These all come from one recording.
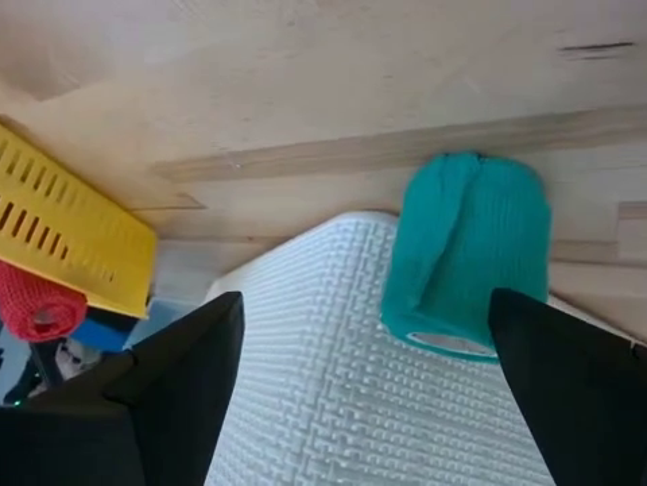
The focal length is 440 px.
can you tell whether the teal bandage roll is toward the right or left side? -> right
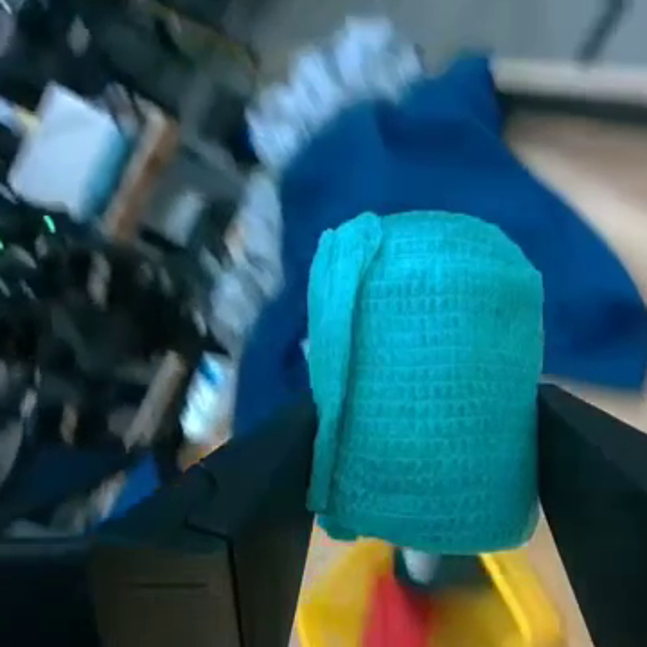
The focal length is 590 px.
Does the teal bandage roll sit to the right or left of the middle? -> right
